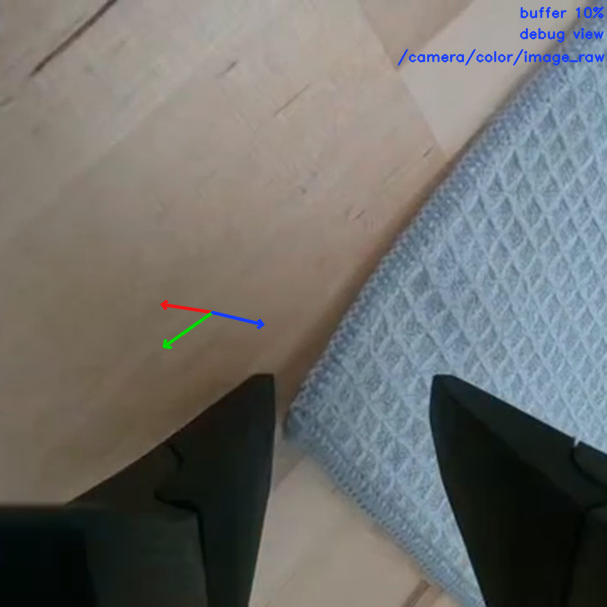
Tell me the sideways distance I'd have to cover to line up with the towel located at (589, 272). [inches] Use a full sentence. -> With respect to the gripper tips, the lateral displacement of the towel located at (589, 272) is 2.6 inches right.
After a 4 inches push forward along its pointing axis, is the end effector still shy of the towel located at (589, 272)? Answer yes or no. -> No
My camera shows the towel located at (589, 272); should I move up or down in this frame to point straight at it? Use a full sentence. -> As shown by the wrist cam, the gripper reaches the towel located at (589, 272) in aim by moving up.
